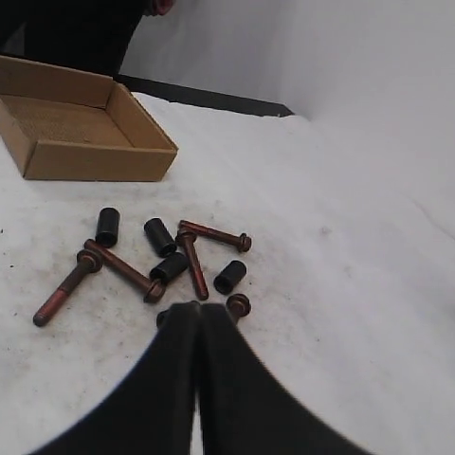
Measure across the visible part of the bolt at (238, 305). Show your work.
Real size ≈ 1.9 cm
Opposite edges: (232, 295), (245, 315)
Apparent size = sqrt((245 - 232)^2 + (315 - 295)^2) = 24 px
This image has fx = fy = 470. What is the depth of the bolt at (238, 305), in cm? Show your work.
Depth = focal length * real size / apparent size = 470 * 1.9 / 24 = 37.2 cm
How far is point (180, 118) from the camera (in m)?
0.67
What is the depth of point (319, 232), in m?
0.57
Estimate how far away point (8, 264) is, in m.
0.32
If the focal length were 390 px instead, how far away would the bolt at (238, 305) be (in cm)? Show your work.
Depth = focal length * real size / apparent size = 390 * 1.9 / 24 = 30.9 cm
